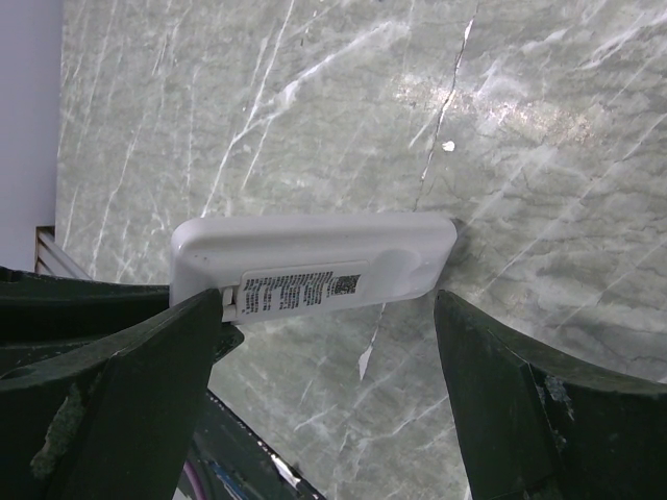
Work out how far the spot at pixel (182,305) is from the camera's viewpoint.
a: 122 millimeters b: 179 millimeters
a
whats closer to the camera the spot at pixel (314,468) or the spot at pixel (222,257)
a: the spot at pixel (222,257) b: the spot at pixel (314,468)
a
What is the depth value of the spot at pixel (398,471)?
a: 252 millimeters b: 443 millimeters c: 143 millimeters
a
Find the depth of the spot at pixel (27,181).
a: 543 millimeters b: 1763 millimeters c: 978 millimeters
a
